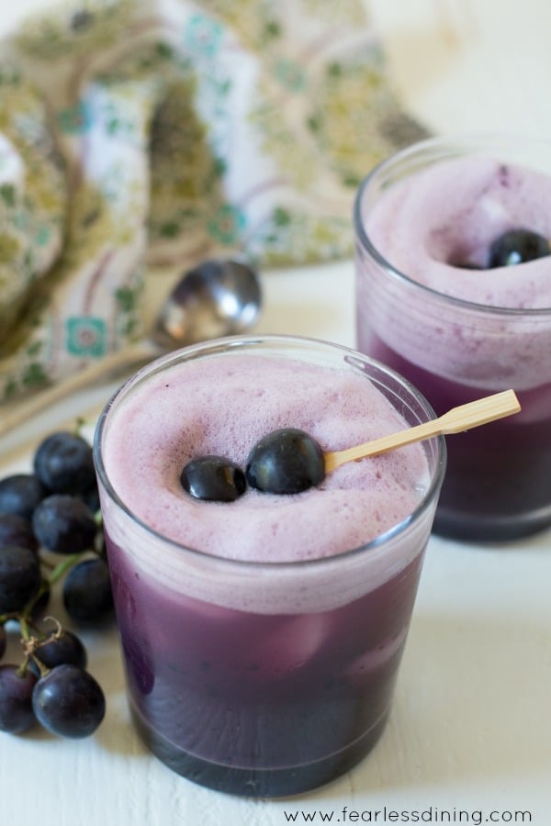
- Along its longest axis, how long is the pink foam layer near x=233, y=429? [cm] Digits only.
= 7.8
- Find the true width of the short tumbler glass near x=253, y=652. [cm] Digits only.
= 6.9
- How wide is the grape on foam near x=286, y=463, for grasping purposes? [cm] Digits only.
= 1.8
- What's the 3D distance the grape on foam near x=286, y=463 to the short tumbler glass near x=253, y=652? [cm] Digits only.
= 4.5
